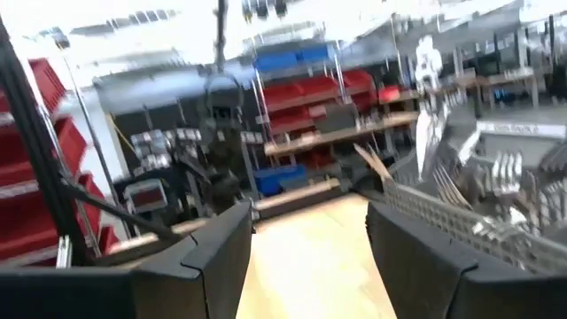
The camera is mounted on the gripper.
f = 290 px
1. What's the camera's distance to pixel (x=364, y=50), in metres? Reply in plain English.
4.85 m from the camera.
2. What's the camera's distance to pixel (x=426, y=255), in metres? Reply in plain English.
0.07 m from the camera.
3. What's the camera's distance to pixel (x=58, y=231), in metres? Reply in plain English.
0.67 m from the camera.
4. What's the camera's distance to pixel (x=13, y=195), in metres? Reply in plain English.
1.48 m from the camera.
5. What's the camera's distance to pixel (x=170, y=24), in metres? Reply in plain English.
3.98 m from the camera.
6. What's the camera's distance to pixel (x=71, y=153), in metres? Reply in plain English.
1.63 m from the camera.
